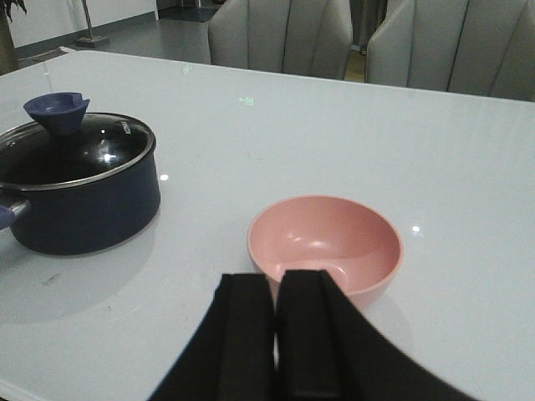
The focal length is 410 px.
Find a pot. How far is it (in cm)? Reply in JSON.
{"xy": [80, 191], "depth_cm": 37.9}
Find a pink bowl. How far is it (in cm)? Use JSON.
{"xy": [333, 234], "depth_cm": 41.2}
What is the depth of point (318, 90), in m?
0.831
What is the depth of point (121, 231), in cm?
42.7
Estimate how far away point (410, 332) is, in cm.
34.1
